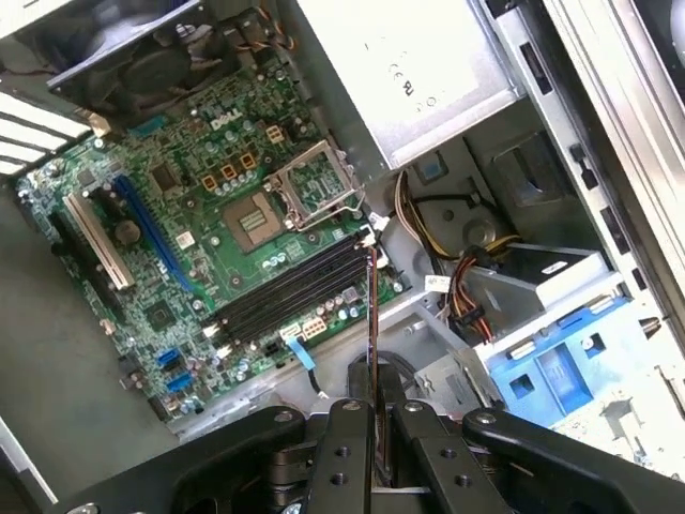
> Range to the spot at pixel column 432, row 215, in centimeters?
37.5 centimeters from the camera.
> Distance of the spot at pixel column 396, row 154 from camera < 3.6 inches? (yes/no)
no
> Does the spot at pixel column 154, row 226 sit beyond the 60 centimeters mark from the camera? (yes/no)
no
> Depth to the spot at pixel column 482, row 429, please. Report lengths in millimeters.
It's 104 millimeters away.
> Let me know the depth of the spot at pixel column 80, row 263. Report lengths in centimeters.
Looks like 35.6 centimeters.
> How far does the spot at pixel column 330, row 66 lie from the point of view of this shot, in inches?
That's 8.7 inches.
